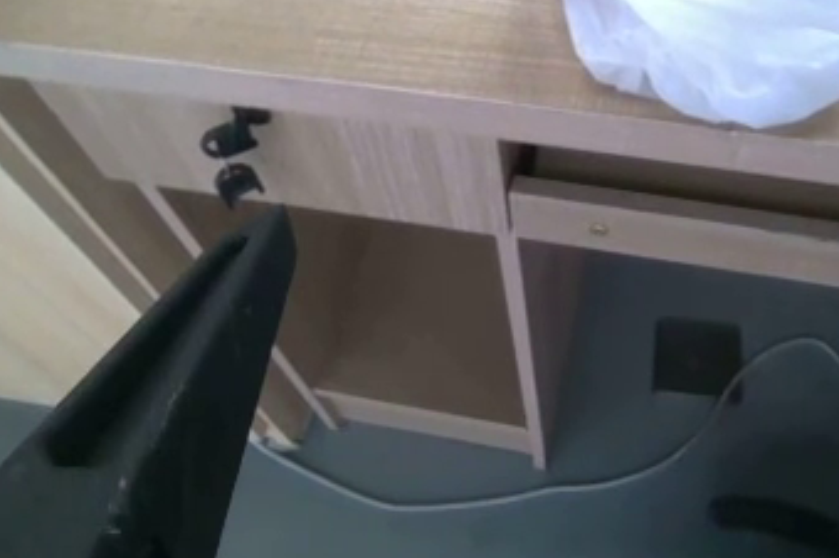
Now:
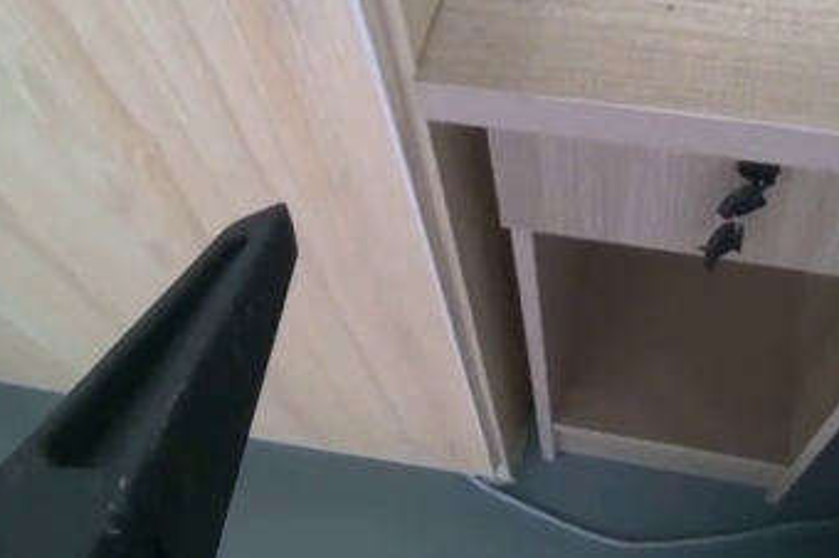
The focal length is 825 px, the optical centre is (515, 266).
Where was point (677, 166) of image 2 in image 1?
[188, 112]
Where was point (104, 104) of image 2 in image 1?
out of view
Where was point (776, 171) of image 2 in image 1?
[267, 115]
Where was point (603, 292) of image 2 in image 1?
[380, 264]
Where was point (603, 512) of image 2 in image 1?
[380, 476]
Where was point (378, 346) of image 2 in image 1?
[63, 299]
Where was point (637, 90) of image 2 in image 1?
[101, 37]
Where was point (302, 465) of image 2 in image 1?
hidden
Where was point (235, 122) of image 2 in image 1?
out of view
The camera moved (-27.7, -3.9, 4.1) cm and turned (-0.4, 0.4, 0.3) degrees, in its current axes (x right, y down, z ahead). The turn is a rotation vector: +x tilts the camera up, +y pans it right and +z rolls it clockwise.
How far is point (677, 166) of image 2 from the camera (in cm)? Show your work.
Same point in image 1: (188, 112)
Lens distortion: small
Without the rotation = (188, 112) rotated by (0.4, -0.4, -0.3) degrees = (180, 107)
Parallax in x = 180 - 677 = -497 px
Pixels from centre = 180 - 515 = -335 px
Depth = (focal length * move right - pixels from centre * move ahead) / parallax = (825 * (-27.7) - (-335) * 4.1) / (-497) = (-22852.5 - (-1373.5)) / (-497) = -21479 / (-497) = 43.2 cm
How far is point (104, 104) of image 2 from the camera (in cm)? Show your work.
Same point in image 1: out of view, so can't triangulate
Depth ~ 43.9 cm
